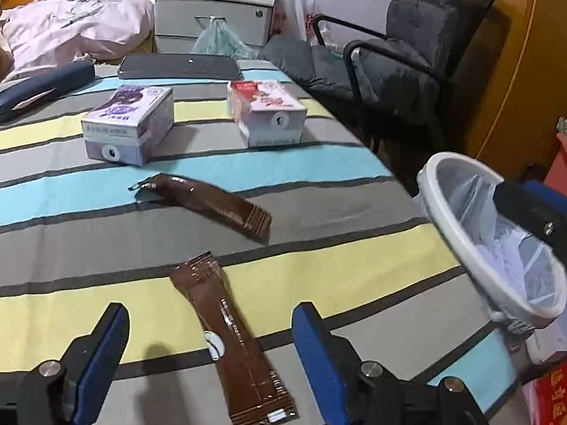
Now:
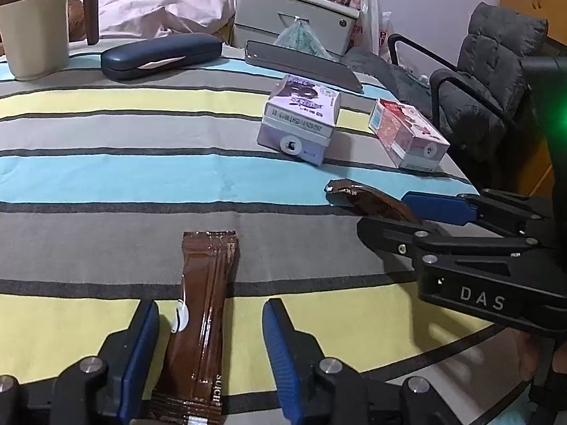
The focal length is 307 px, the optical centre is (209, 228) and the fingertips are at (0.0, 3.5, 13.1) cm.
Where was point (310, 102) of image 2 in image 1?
[126, 108]
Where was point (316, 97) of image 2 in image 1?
[139, 100]
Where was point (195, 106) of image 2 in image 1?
[50, 134]
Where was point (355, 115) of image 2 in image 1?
[205, 104]
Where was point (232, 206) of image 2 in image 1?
[43, 220]
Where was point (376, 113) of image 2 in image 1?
[229, 97]
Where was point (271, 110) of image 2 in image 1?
[85, 126]
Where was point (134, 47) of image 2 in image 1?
[13, 89]
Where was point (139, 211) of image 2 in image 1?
out of view
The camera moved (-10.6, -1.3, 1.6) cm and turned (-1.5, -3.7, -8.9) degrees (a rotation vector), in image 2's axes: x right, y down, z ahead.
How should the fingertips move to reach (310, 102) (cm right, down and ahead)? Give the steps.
Same point in image 1: (126, 108)
Lens distortion: too large to triangulate
Depth by eye ≈ 19.9 cm
Right of the camera ≈ 7.3 cm
Down from the camera ≈ -9.0 cm
From the fingertips = (right, down, depth) − fingertips = (7.3, -9.0, 19.9) − (0.0, 3.5, 13.1) = (7.3, -12.5, 6.8) cm
If I closed now, would that point be between the fingertips? no
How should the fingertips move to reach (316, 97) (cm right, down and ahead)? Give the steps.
Same point in image 1: (139, 100)
Lens distortion: too large to triangulate
Depth by eye ≈ 21.0 cm
Right of the camera ≈ 8.3 cm
Down from the camera ≈ -10.1 cm
From the fingertips = (right, down, depth) − fingertips = (8.3, -10.1, 21.0) − (0.0, 3.5, 13.1) = (8.3, -13.6, 7.9) cm
If I closed now, would that point be between the fingertips? no
